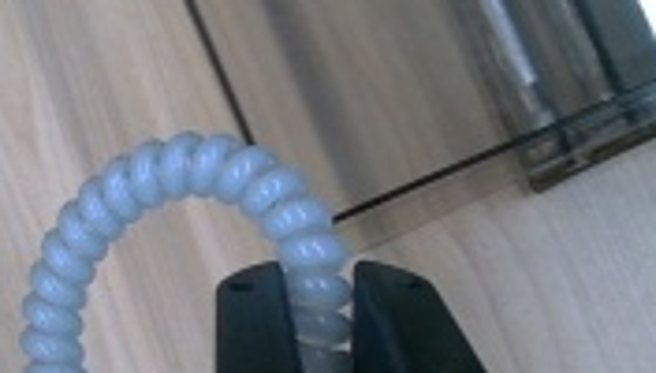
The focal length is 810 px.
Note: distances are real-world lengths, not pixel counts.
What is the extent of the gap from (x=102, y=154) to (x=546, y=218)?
137 mm

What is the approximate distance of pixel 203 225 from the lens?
0.247m

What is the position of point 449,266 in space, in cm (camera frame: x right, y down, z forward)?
(3.6, 2.5, 25.0)

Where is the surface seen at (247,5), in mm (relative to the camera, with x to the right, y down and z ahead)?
(-25, -56, 258)

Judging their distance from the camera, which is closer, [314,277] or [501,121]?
[314,277]

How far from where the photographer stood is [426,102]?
0.844ft

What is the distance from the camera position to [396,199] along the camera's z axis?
0.827ft

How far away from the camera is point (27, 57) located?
0.821ft

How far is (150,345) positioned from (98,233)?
0.508 feet

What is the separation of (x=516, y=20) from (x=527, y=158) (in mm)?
44

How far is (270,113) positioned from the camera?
253 mm

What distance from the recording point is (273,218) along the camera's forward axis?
0.093m

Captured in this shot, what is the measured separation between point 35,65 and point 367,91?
0.103 meters

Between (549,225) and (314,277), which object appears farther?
(549,225)

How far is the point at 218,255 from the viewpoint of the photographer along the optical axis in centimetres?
24.6

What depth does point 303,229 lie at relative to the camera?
9.4 centimetres

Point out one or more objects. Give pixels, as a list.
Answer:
- pale spiral hair tie [180,303]
